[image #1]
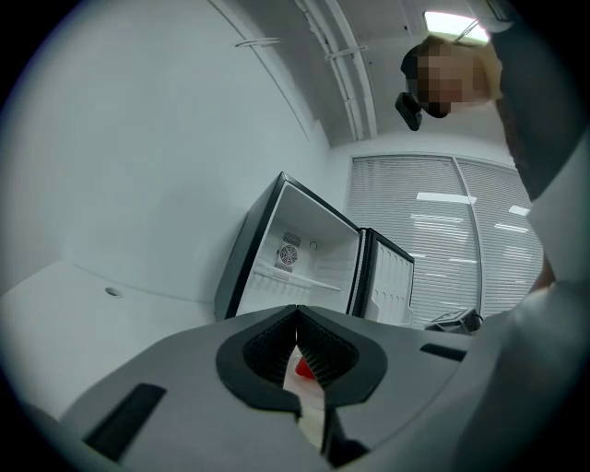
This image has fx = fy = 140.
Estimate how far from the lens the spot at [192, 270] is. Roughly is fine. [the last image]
~455 millimeters

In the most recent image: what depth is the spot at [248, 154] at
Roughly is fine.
~642 millimeters

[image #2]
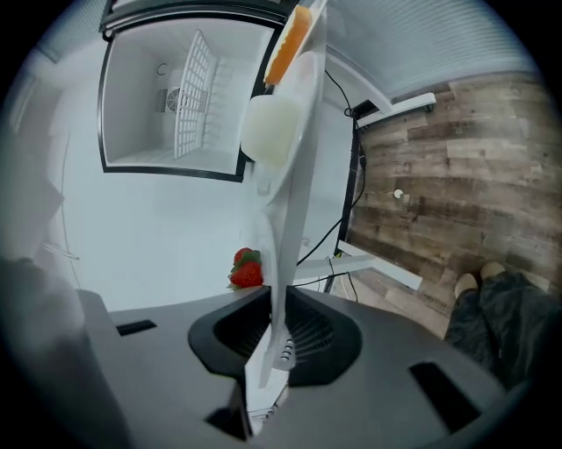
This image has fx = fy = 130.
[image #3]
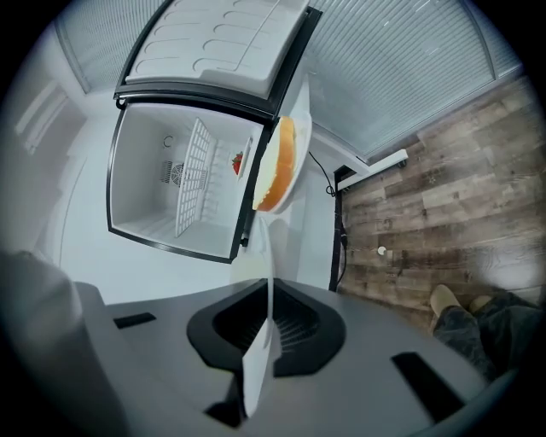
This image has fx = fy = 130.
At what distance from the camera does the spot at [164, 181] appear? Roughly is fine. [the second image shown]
~516 millimeters

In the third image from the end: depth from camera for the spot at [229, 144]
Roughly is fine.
~548 millimeters

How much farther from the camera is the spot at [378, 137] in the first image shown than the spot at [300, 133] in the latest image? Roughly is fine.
1153 millimeters

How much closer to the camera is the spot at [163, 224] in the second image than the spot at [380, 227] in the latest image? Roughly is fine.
96 millimeters

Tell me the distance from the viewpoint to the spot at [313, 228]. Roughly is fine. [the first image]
~599 millimeters

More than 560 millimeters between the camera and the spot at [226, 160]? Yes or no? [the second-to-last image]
no

